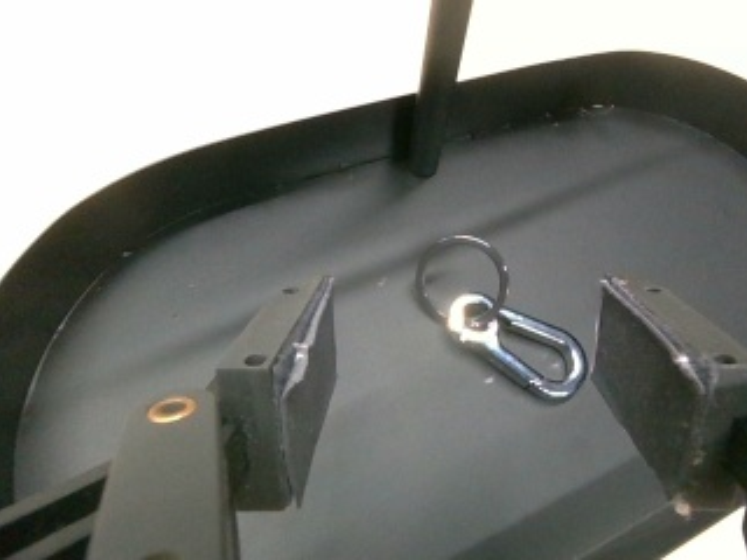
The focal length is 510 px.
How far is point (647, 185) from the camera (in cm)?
21.0
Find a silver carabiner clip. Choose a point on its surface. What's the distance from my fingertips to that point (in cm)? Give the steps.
Where the fingertips would meet: at (461, 313), depth ≈ 11.4 cm
Silver carabiner clip: at (477, 337), depth ≈ 16.5 cm
Ahead = object depth - fingertip depth = 16.5 - 11.4 = 5.1 cm
Right of the fingertips ≈ 1.0 cm
Down from the fingertips ≈ 1.1 cm
Total distance = sqrt(ahead^2 + right^2 + down^2) = sqrt(5.1^2 + 1.0^2 + 1.1^2) = 5.3 cm
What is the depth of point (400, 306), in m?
0.171
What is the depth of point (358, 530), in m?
0.140
